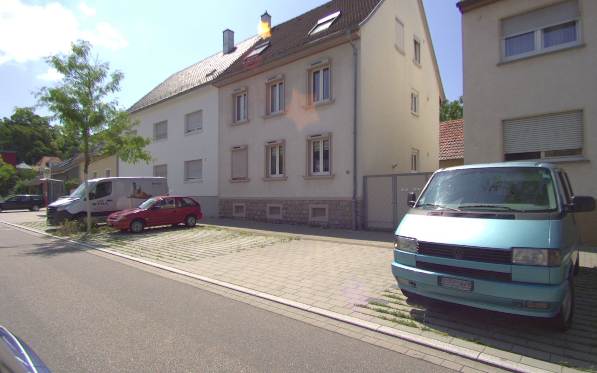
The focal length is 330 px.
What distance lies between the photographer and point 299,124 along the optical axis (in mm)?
14543

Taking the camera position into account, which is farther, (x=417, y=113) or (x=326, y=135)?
(x=417, y=113)

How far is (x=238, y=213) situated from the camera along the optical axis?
1722 centimetres

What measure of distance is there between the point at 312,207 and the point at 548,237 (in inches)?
424

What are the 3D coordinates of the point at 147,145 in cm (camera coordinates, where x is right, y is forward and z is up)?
(-633, 1384, 168)

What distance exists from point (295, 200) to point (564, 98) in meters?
9.43

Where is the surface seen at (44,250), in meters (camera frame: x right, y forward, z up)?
(-7.38, 9.51, -1.82)

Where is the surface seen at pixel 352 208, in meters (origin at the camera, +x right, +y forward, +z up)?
(2.03, 12.72, -0.80)

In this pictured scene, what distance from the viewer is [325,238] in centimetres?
1097

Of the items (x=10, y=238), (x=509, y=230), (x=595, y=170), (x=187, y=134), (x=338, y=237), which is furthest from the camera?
(x=187, y=134)

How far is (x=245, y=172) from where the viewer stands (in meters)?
16.7

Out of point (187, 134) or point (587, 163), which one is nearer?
point (587, 163)

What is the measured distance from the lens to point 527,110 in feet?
30.5

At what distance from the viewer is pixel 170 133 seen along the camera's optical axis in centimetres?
2153

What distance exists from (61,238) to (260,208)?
8.00m

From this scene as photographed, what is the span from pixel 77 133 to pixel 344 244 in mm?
12089

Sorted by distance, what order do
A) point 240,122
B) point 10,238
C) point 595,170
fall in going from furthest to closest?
point 240,122
point 10,238
point 595,170

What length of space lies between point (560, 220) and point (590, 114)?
282 inches

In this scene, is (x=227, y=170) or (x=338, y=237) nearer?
(x=338, y=237)

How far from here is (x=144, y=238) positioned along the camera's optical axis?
11.9 meters

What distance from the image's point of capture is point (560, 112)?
29.2 feet

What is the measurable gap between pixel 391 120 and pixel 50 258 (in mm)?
12994

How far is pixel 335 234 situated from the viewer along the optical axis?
476 inches
